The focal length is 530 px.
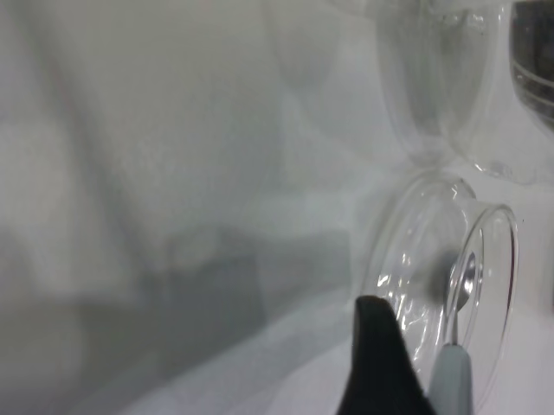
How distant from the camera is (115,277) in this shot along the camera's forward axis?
90mm

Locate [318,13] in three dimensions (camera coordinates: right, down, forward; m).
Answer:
(0.008, -0.047, 0.126)

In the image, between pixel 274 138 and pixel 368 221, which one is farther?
pixel 368 221

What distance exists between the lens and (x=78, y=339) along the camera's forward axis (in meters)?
0.086

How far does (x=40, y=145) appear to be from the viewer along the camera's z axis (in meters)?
0.077

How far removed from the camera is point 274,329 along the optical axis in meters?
0.129

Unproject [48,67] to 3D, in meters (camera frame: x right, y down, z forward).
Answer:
(-0.034, -0.021, 0.077)

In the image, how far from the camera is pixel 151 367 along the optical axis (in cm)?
9.9

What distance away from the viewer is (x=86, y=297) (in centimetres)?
8.6

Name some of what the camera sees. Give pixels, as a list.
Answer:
- spoon handle [453, 380]

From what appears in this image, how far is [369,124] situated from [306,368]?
70mm

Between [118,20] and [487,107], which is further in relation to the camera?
[487,107]

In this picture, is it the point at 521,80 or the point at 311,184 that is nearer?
the point at 311,184

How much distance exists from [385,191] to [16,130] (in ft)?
0.370

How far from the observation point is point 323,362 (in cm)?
14.9

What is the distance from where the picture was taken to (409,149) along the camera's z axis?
17.3cm

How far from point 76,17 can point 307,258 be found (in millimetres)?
78

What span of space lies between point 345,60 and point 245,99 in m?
0.040
